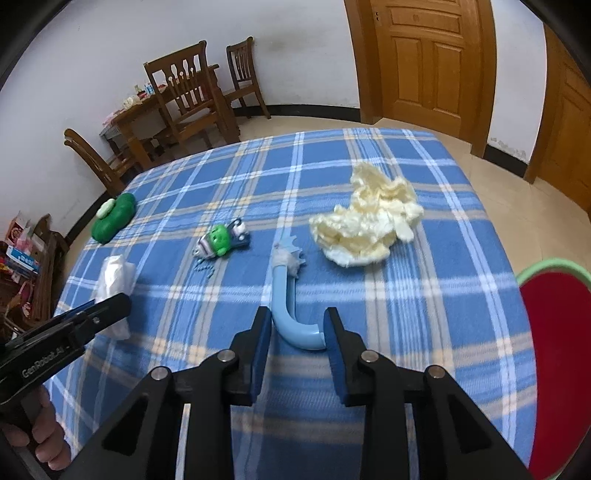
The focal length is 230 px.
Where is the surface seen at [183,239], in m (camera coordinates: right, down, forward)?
(-0.112, -0.017, 0.206)

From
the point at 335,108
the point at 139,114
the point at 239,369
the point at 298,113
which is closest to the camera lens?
the point at 239,369

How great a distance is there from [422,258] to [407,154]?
149 mm

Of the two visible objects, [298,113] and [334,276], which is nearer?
[334,276]

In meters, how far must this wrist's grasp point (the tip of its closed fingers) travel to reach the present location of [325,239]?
0.049

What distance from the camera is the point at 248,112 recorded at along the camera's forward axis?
211.9 cm

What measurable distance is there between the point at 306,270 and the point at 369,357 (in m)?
0.087

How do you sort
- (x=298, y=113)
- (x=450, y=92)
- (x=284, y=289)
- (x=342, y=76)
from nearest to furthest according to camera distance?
(x=284, y=289) → (x=450, y=92) → (x=342, y=76) → (x=298, y=113)

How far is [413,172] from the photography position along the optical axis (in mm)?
197

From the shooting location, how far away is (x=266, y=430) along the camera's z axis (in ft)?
0.316

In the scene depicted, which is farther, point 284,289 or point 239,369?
point 284,289

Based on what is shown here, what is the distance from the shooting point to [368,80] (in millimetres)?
1220

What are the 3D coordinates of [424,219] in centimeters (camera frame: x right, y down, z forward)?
(10.4, -3.0, 15.9)

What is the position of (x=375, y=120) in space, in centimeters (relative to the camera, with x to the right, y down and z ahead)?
(64.0, -110.3, 151.3)

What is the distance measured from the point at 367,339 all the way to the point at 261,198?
16.0 cm

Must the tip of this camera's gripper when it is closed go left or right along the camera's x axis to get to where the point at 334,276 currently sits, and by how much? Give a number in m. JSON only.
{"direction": "right", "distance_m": 0.024}

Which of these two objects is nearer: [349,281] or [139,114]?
[349,281]

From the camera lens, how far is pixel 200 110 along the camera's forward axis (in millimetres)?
1203

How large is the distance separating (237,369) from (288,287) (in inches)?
2.99

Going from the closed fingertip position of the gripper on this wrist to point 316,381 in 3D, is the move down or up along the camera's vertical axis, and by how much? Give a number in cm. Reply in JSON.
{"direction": "down", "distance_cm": 3.1}

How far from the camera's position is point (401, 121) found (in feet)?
4.831

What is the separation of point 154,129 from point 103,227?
97.26 inches

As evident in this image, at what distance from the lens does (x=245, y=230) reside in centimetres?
17.7

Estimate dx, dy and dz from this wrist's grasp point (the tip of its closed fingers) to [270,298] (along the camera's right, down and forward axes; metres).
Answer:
(-0.018, -0.009, 0.019)

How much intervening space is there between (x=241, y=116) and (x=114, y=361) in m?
2.757

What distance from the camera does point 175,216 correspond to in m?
0.234

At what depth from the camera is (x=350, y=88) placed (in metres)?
1.363
